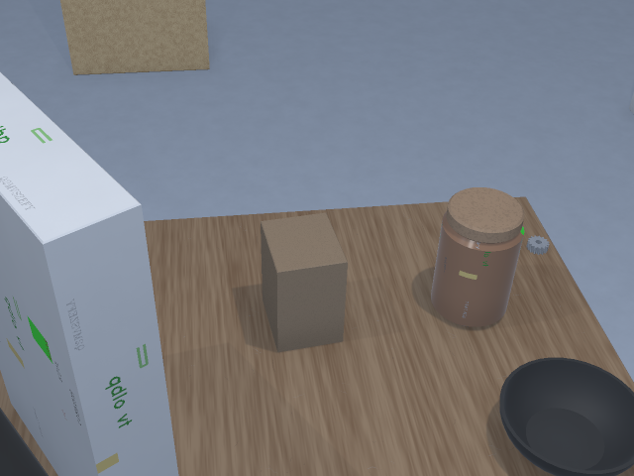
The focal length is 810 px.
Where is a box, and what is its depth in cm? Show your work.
Position in the image: (303, 281)
Opposite edges: (296, 216), (313, 345)
Size in pixels = √((313 - 296)² + (345 - 216)²) = 130 px
Actual size ≈ 12.0 cm
Distance = focal length · actual size / size in pixels = 810 · 12.0 / 130 = 74.8 cm
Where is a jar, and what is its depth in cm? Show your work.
Position in the image: (477, 256)
Opposite edges: (466, 325), (489, 189)
Size in pixels = √((489 - 466)² + (325 - 189)²) = 138 px
Actual size ≈ 13.0 cm
Distance = focal length · actual size / size in pixels = 810 · 13.0 / 138 = 76.3 cm
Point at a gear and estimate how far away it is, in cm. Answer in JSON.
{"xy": [537, 245], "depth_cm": 86.1}
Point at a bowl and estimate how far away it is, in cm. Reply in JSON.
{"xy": [570, 417], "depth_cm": 68.6}
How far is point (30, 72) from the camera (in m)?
2.78
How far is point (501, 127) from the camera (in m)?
2.56
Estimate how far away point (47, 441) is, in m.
0.61
